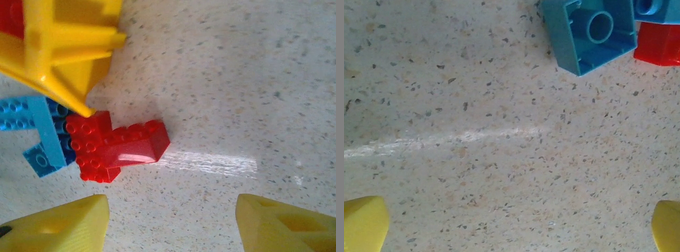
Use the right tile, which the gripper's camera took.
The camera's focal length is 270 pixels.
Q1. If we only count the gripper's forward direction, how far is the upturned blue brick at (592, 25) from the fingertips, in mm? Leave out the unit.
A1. 54

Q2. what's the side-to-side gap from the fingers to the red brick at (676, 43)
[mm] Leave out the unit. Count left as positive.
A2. -77

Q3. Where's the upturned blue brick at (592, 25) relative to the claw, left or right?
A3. right

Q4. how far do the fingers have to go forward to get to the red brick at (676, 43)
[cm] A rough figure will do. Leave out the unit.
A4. 7

